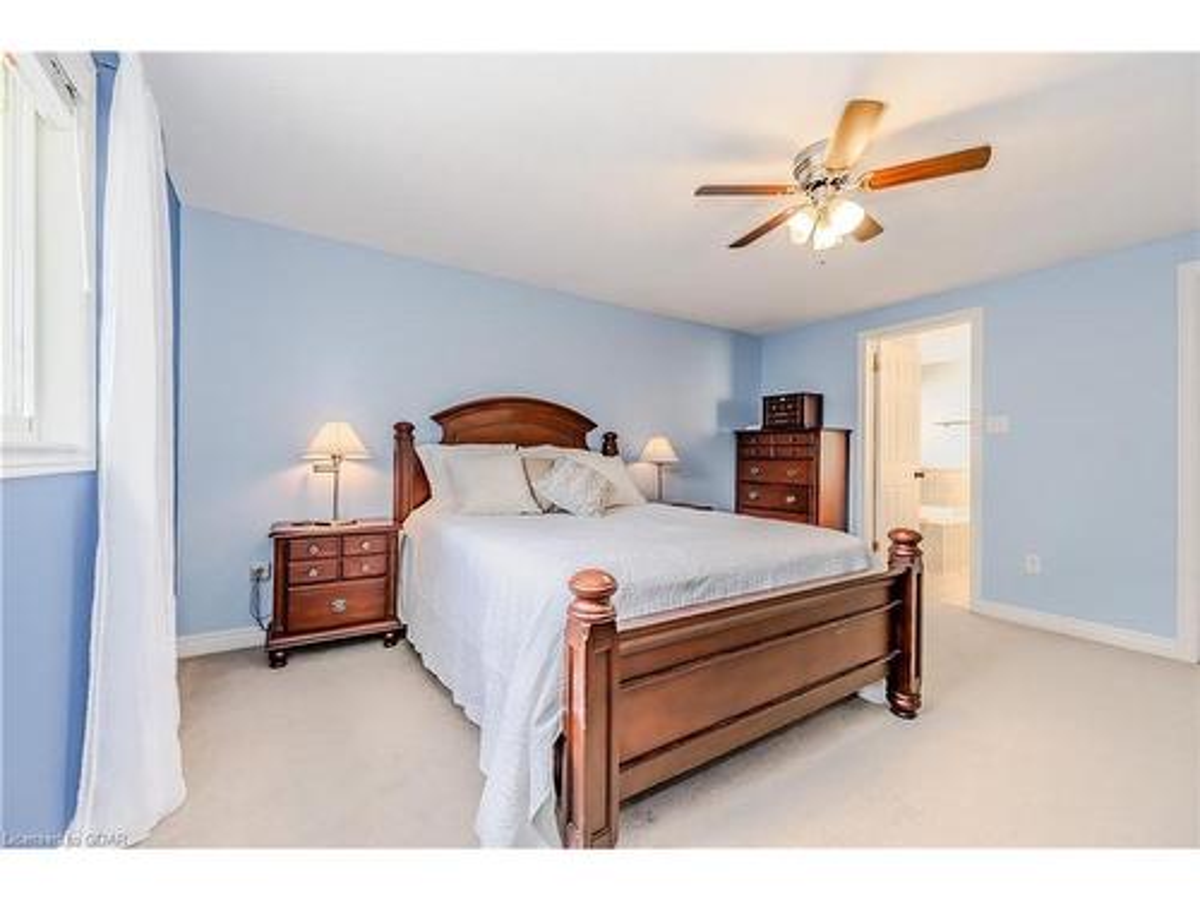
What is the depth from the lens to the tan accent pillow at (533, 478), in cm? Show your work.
Edges: (542, 456), (541, 512)
Real size across the line of sight ≈ 33.6 cm
Size in pixels = √((542 − 541)² + (512 − 456)²) = 56 px
Focal length ≈ 520 px
Distance = focal length × real size / size in pixels = 520 × 33.6 / 56 = 312.0 cm
